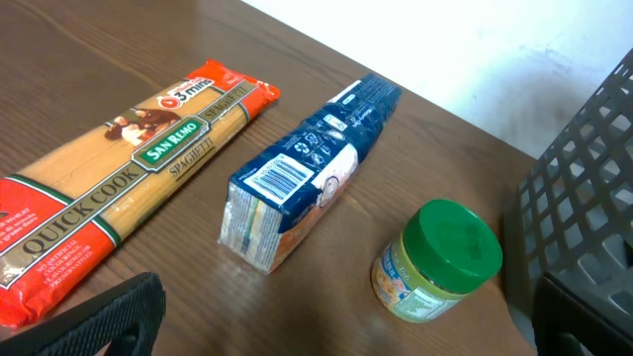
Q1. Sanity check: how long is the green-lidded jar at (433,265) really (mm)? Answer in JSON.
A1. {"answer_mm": 99}

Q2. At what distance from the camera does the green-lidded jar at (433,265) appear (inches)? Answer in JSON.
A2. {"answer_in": 8.5}

